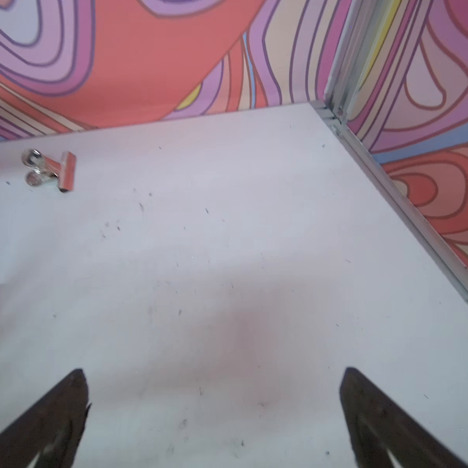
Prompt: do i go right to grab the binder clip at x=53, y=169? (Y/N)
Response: N

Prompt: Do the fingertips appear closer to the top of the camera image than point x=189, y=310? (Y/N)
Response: N

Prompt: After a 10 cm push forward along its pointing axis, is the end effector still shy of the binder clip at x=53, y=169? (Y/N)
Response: Y

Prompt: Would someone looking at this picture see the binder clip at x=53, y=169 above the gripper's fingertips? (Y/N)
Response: Y

